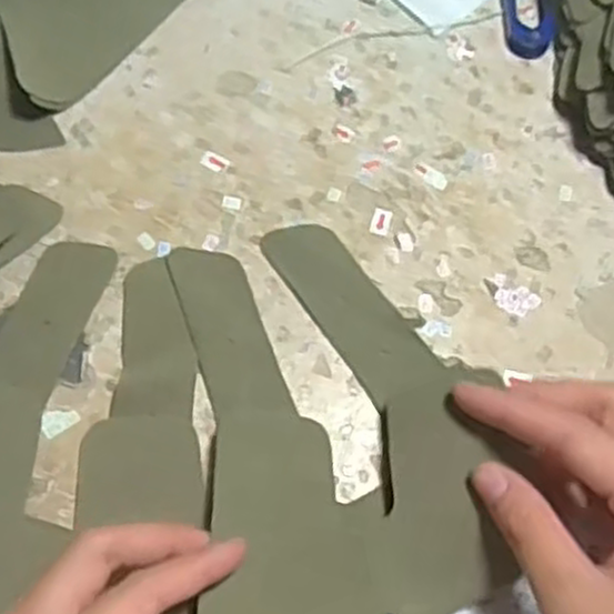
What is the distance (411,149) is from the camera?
1.240 feet

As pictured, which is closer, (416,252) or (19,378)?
(19,378)

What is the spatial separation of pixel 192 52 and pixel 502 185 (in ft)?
0.477

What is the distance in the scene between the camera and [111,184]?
35.7cm

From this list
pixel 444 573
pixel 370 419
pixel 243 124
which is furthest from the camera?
pixel 243 124

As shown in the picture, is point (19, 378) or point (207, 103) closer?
point (19, 378)

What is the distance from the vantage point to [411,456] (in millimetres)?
313

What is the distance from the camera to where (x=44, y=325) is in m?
0.330

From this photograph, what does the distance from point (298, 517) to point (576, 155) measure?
0.652ft

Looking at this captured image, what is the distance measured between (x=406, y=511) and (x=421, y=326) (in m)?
0.077

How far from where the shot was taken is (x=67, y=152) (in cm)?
36.0

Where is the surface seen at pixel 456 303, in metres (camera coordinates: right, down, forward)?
(0.060, -0.001, 0.353)

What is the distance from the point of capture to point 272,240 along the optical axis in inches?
13.98

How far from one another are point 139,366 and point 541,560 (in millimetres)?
161

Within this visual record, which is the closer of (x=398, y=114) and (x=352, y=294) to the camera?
(x=352, y=294)

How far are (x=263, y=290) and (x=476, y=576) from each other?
0.137m

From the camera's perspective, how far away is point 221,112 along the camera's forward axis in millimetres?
374

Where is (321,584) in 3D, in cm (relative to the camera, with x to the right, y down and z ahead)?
(0.5, 9.9, 29.6)

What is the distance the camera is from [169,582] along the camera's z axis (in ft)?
0.842

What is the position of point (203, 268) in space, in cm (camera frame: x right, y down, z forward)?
(-4.2, -1.5, 34.5)

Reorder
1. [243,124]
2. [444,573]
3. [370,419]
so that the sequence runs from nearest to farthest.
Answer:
1. [444,573]
2. [370,419]
3. [243,124]

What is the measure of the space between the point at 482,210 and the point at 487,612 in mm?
164

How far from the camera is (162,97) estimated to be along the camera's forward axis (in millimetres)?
375
